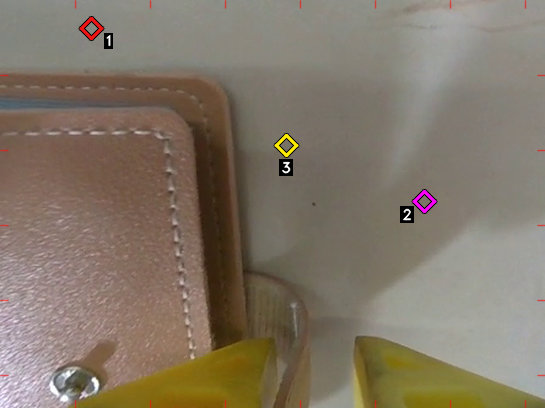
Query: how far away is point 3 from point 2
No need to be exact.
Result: I'd say 27 mm.
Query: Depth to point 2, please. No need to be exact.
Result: Its depth is about 86 mm.
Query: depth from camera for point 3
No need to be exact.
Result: Roughly 84 mm.
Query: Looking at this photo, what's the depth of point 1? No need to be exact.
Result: Approximately 79 mm.
